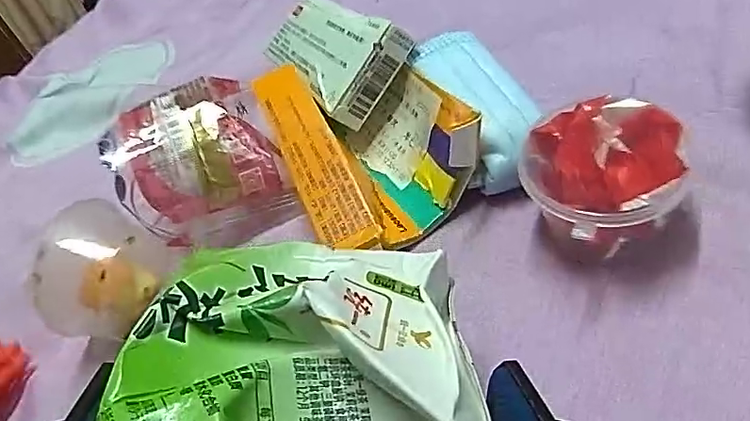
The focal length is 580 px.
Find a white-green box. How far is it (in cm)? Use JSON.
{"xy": [348, 49], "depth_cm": 23.0}
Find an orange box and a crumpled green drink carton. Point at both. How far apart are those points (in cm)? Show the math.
Orange box: at (319, 153), depth ≈ 21.8 cm
Crumpled green drink carton: at (292, 409), depth ≈ 9.7 cm
Gap across the image ≈ 5.8 cm
Depth gap = 21.8 - 9.7 = 12.1 cm
Distance = √(gap across the image² + depth gap²) = √(5.8² + 12.1²) = 13.4 cm
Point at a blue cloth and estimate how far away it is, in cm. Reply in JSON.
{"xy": [485, 105], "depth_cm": 19.9}
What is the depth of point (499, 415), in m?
0.107
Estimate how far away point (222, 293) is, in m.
0.107
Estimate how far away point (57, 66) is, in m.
0.511
